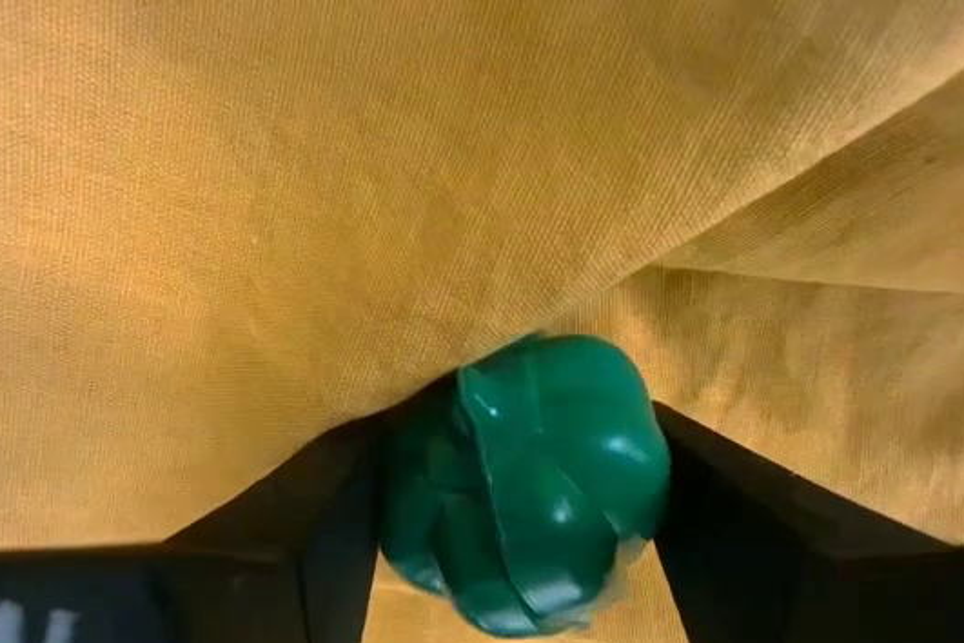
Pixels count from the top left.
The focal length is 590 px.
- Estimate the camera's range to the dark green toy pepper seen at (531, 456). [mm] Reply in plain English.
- The camera sees the dark green toy pepper seen at (531, 456) at a depth of 82 mm.
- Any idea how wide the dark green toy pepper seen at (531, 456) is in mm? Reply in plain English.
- The width across the dark green toy pepper seen at (531, 456) works out to 47 mm.
